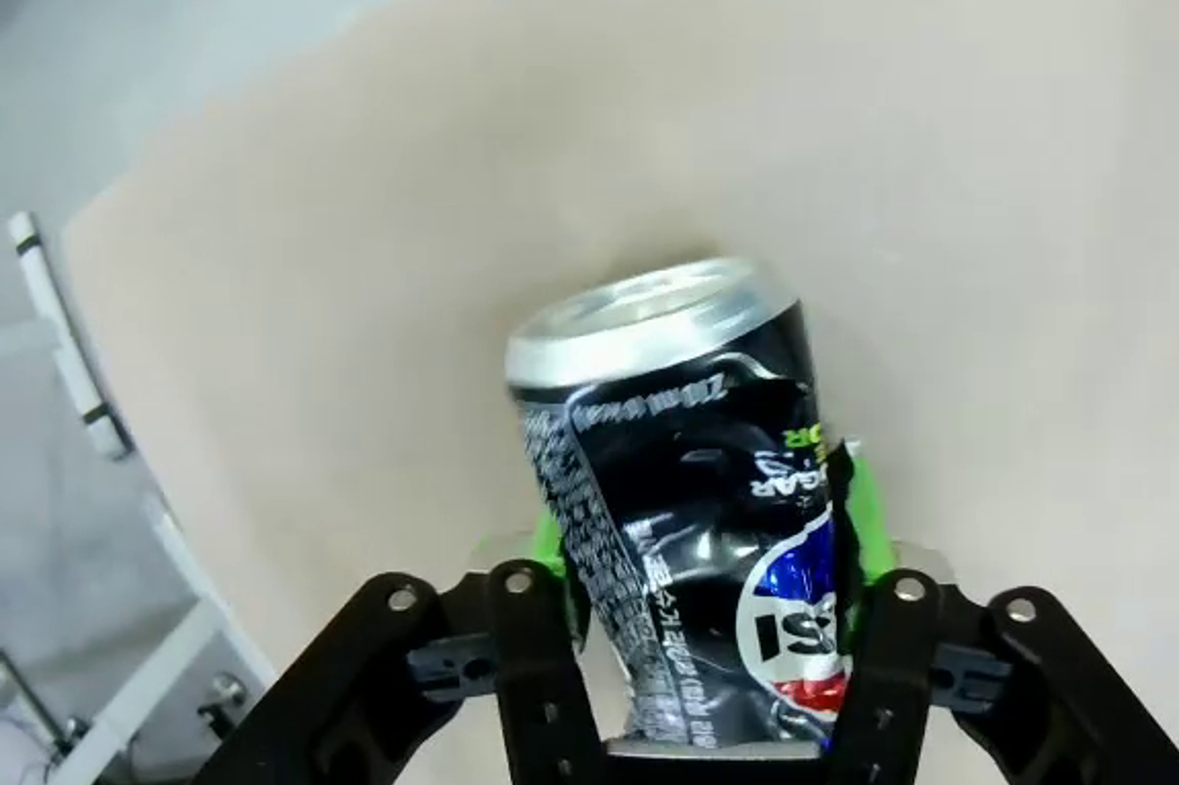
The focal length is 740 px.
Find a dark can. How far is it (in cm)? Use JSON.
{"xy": [663, 386], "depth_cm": 10.4}
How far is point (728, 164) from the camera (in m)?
0.14
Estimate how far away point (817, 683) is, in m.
0.11
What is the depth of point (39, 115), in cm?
99.4
